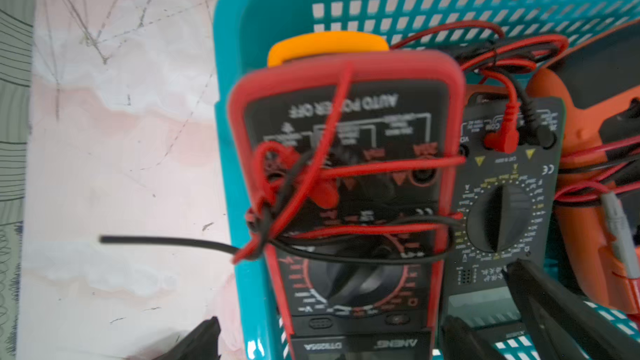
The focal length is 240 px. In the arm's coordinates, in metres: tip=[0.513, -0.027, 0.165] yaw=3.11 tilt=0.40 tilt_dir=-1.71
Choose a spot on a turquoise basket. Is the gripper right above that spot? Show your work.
Turquoise basket: at (256, 21)
Where the gripper would land: (330, 302)
Gap right in the image ≈ -0.039 m
Gap up in the image ≈ 0.139 m
Image right, in the arm's axes = (cos(yaw), sin(yaw)) = (cos(3.11), sin(3.11)) = (-1.000, 0.032)
Image up, in the arm's axes = (-sin(yaw), cos(yaw)) = (-0.032, -1.000)
Move = gap right × image right + gap up × image up = -0.039 × (-1.000, 0.032) + 0.139 × (-0.032, -1.000) = (0.035, -0.140) m
Target = tip + move = (0.513, -0.027) + (0.035, -0.140) = (0.548, -0.167) m
Length of the move = √(0.035² + (-0.140)²) = 0.144 m
Lined up (within 0.02 m)? 0.144 ≥ 0.02, so no
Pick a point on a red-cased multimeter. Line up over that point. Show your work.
Red-cased multimeter: at (370, 318)
Where the gripper would land: (330, 302)
Gap right in the image ≈ 0.021 m
Gap up in the image ≈ -0.010 m
Image right, in the arm's axes = (cos(yaw), sin(yaw)) = (cos(3.11), sin(3.11)) = (-1.000, 0.032)
Image up, in the arm's axes = (-sin(yaw), cos(yaw)) = (-0.032, -1.000)
Move = gap right × image right + gap up × image up = 0.021 × (-1.000, 0.032) + (-0.010) × (-0.032, -1.000) = (-0.021, 0.011) m
Target = tip + move = (0.513, -0.027) + (-0.021, 0.011) = (0.492, -0.016) m
Length of the move = √((-0.021)² + 0.011²) = 0.024 m
Lined up already (within 0.02 m)? 0.024 ≥ 0.02, so no
